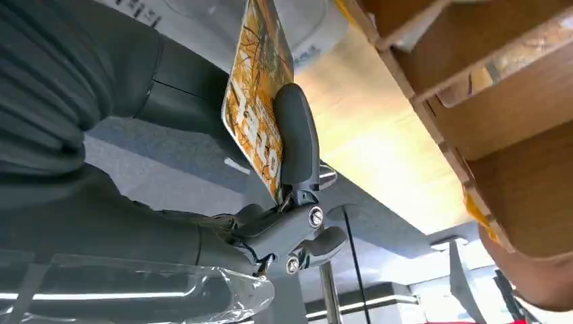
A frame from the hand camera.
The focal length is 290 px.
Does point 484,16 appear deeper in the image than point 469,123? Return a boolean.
False
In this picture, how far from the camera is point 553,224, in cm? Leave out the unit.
14
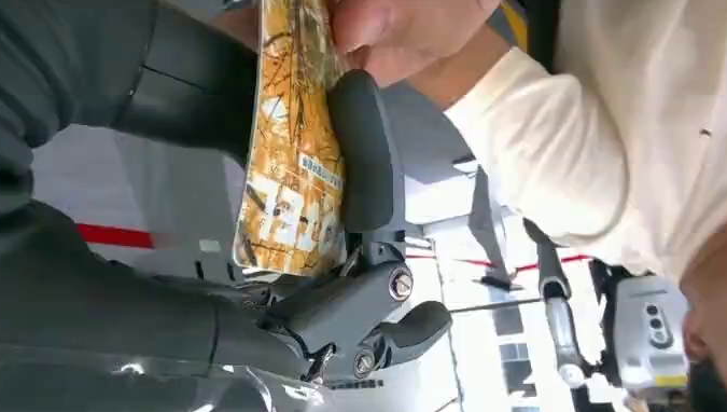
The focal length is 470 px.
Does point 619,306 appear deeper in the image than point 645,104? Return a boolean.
True
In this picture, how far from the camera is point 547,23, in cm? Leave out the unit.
59
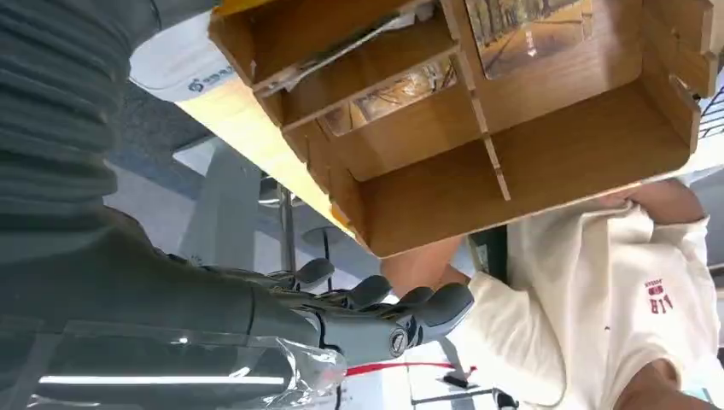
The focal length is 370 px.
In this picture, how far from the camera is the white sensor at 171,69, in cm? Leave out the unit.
23
